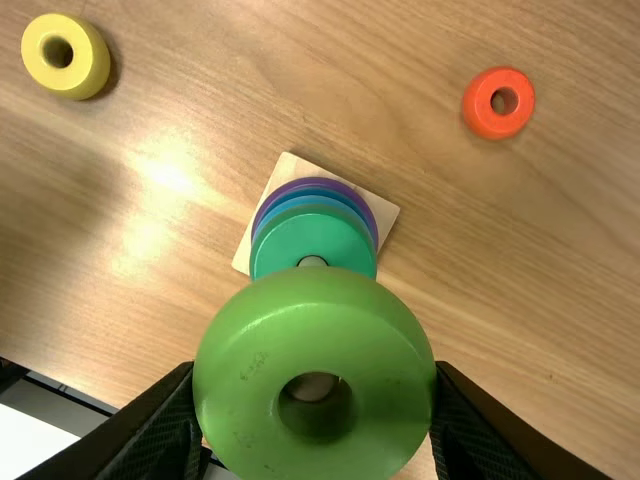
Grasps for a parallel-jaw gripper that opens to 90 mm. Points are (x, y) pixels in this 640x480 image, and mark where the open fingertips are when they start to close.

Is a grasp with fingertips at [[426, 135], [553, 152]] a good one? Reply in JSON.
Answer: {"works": false, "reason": "slips"}

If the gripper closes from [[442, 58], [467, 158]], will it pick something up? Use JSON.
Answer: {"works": false, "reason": "slips"}

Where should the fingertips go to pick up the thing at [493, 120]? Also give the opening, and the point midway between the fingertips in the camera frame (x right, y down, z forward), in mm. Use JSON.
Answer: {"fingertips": [[478, 55], [501, 155]], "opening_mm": 66, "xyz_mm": [115, -88, 251]}

